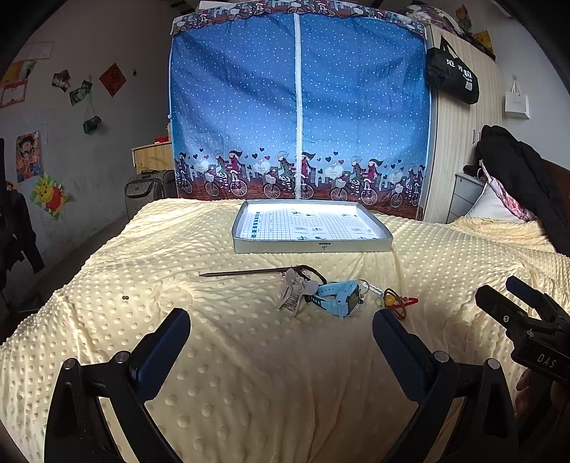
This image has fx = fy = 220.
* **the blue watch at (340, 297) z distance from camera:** 11.0 inches
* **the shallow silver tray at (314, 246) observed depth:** 17.1 inches
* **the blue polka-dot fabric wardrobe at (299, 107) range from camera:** 37.2 inches
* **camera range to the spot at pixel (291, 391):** 6.3 inches
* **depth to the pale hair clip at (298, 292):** 12.2 inches
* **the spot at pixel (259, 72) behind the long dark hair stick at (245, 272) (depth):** 20.2 inches
